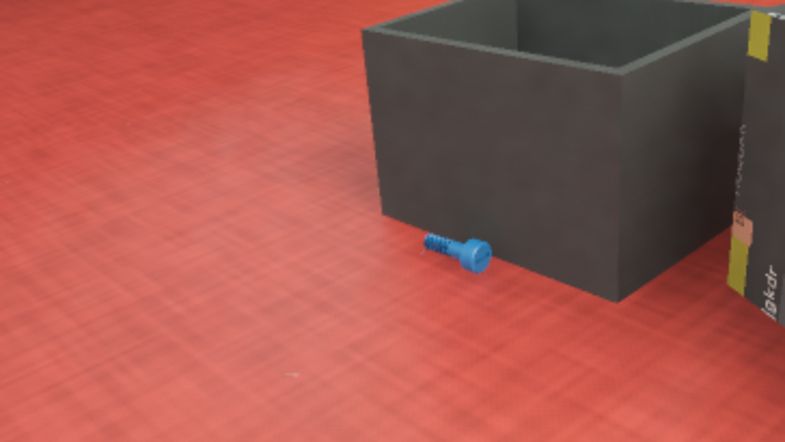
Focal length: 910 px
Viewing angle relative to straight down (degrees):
65 deg
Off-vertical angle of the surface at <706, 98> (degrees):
0 deg
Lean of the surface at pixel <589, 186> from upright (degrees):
0 deg
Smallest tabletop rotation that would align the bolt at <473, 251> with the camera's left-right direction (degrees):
43 deg
